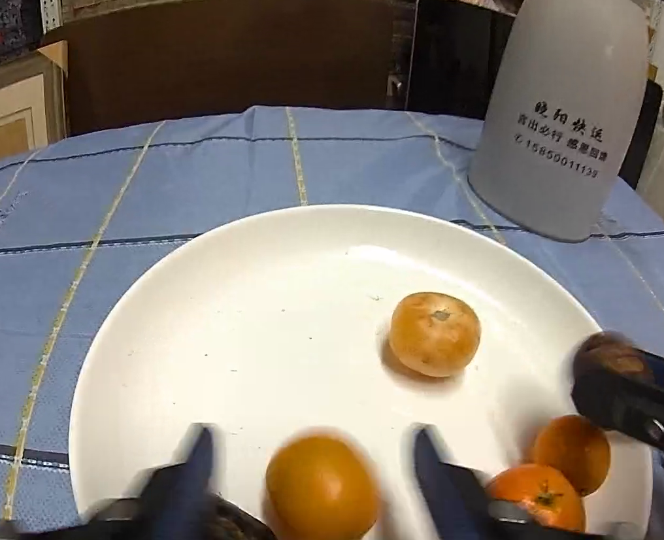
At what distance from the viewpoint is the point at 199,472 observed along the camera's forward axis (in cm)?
8.6

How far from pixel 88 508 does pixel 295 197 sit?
267 mm

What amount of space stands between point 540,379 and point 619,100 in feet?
0.789

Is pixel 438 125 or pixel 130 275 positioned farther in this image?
pixel 438 125

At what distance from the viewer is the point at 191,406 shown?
0.160m

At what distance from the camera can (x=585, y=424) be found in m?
0.132

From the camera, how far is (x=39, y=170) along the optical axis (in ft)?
1.148

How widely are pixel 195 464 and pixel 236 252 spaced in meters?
0.145

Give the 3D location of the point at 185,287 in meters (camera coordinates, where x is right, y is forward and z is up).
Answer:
(-0.074, 0.193, -0.008)

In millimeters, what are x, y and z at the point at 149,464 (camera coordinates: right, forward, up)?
(-72, 133, -74)

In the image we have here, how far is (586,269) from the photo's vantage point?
29.9cm

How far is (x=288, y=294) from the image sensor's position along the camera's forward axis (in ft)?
0.724

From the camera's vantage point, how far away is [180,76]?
0.869 m

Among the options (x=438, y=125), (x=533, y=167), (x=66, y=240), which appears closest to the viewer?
(x=66, y=240)

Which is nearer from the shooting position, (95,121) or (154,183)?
(154,183)

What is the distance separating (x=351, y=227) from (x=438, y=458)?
171 mm

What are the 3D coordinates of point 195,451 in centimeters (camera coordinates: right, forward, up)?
(-3.5, 9.1, -4.6)

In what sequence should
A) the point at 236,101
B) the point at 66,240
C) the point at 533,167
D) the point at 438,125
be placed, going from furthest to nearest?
the point at 236,101
the point at 438,125
the point at 533,167
the point at 66,240

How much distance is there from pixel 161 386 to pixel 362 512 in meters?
0.104

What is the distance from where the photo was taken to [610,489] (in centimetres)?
12.9

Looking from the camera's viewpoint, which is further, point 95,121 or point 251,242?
point 95,121

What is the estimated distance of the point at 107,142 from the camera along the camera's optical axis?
397 millimetres

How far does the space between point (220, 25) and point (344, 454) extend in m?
1.005
